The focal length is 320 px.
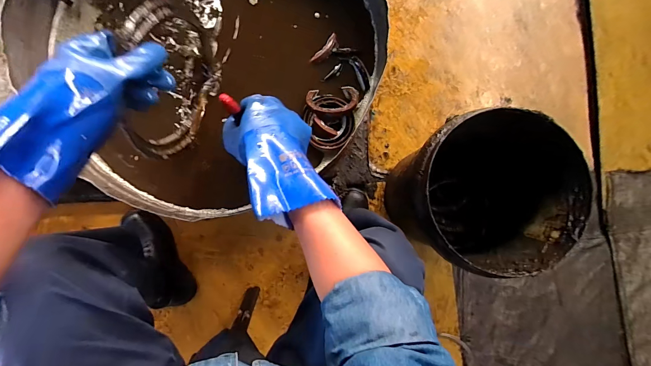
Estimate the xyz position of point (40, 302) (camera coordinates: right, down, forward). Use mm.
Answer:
(-332, 139, 370)

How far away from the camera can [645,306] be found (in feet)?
2.570

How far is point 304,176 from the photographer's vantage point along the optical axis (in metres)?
0.353

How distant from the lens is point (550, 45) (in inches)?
34.26

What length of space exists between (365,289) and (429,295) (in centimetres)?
58.8

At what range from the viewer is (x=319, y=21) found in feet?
1.806

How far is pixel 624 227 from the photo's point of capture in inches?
28.96

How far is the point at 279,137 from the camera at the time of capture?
369mm

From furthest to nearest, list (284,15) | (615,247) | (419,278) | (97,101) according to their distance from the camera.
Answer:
1. (615,247)
2. (284,15)
3. (419,278)
4. (97,101)

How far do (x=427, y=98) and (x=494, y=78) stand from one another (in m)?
0.191

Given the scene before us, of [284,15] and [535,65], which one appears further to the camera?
[535,65]

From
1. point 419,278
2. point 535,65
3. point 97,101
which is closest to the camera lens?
point 97,101

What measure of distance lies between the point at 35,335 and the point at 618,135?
124.2cm

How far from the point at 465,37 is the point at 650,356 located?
1.094 meters

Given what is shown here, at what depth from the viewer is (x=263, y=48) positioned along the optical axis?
21.30 inches

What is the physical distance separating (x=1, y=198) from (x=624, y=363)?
1.243 m

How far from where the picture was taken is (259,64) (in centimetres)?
53.8

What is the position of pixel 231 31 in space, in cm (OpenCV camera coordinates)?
(-16.0, -25.8, 54.2)

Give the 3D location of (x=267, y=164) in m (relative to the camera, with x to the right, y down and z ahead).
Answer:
(-0.064, -0.020, 0.351)

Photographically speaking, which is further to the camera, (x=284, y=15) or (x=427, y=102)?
(x=427, y=102)

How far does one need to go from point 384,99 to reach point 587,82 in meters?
0.530

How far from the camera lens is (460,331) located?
808 mm
